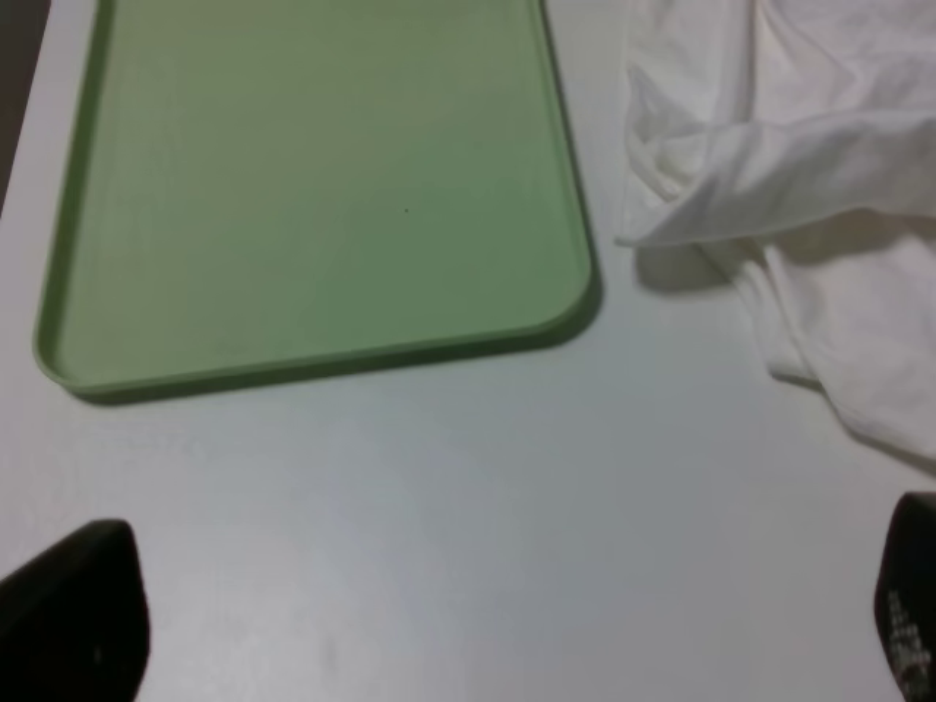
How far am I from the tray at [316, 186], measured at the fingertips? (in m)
0.306
